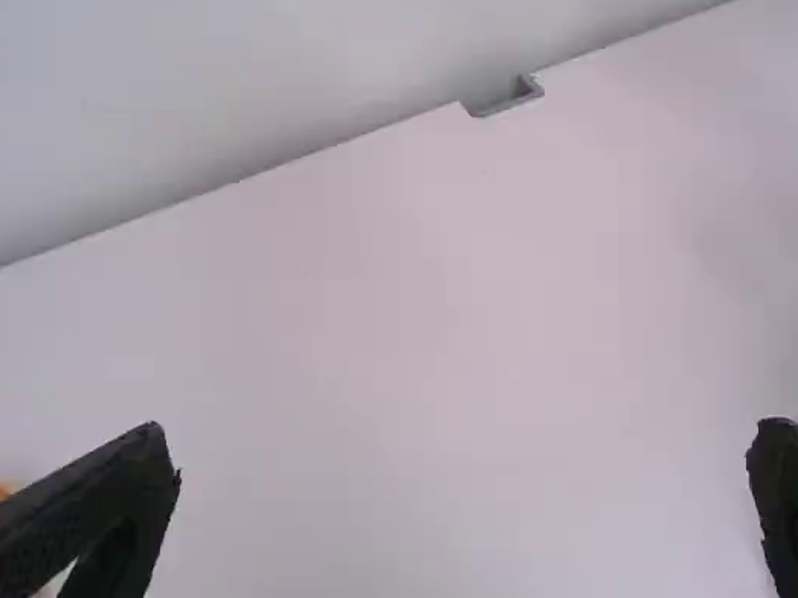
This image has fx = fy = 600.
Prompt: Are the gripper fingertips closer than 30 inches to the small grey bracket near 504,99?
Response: Yes.

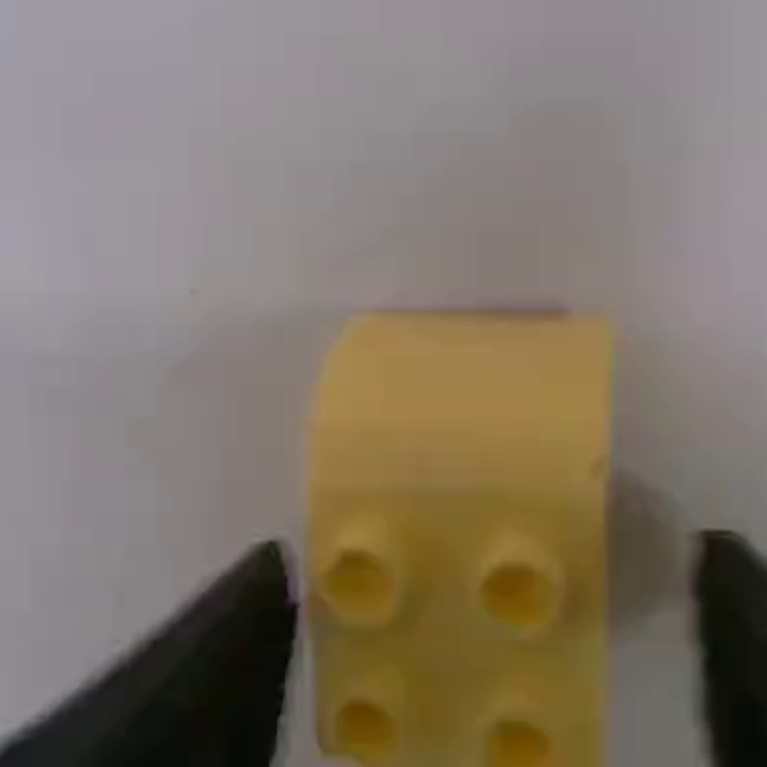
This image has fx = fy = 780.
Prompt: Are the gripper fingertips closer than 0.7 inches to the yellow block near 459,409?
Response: No.

